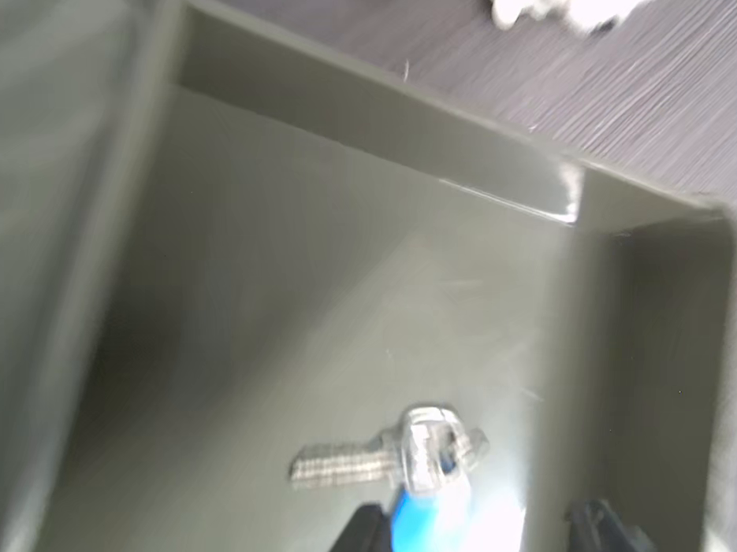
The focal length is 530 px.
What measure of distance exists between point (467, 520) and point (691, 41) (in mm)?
378

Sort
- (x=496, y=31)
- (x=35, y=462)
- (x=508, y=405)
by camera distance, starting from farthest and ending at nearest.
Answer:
(x=496, y=31)
(x=508, y=405)
(x=35, y=462)

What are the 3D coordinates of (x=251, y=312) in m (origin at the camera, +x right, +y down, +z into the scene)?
(-0.032, 0.009, 0.168)

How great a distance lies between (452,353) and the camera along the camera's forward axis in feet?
0.582

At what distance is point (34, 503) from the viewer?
0.106 m

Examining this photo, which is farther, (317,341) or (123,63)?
(317,341)

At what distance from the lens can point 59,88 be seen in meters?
0.110

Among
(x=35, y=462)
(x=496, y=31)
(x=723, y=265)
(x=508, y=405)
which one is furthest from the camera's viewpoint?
(x=496, y=31)

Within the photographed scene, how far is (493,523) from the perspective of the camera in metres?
0.177

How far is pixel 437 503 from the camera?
172 millimetres

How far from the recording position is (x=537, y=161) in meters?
0.139

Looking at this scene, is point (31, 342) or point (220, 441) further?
point (220, 441)

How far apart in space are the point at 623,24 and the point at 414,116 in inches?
12.44

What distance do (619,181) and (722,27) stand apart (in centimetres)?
35.2

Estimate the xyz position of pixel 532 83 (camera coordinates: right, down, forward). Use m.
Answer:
(0.115, -0.126, 0.344)

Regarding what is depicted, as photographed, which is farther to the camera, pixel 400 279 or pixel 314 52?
pixel 400 279

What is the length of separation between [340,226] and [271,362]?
0.144ft

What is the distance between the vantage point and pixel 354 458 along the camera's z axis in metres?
0.171

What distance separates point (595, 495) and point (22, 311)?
17.3cm

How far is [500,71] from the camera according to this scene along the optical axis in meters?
0.342

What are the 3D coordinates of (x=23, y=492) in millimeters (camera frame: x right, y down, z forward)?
(-56, 34, 105)

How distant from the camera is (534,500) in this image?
0.587 ft

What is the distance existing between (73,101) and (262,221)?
0.065 metres
